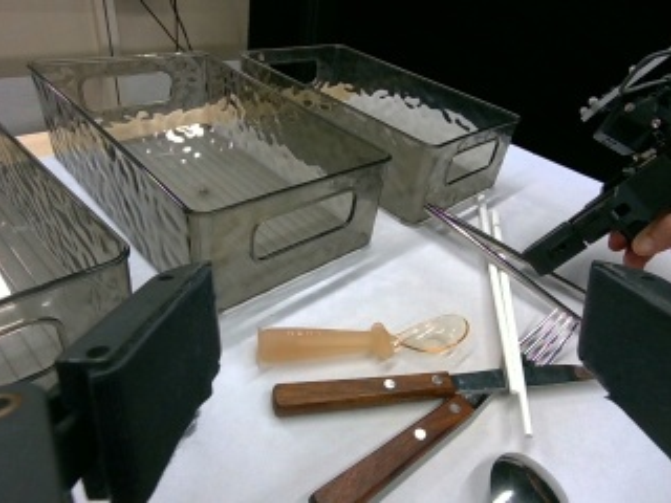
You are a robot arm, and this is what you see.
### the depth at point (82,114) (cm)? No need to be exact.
That's 31 centimeters.

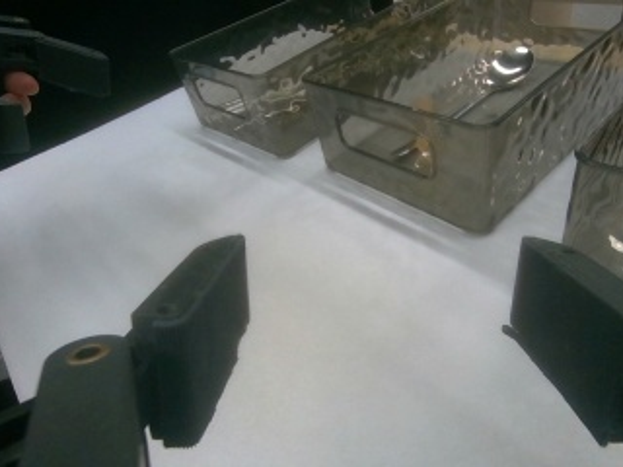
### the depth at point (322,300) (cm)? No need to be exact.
That's 25 centimeters.

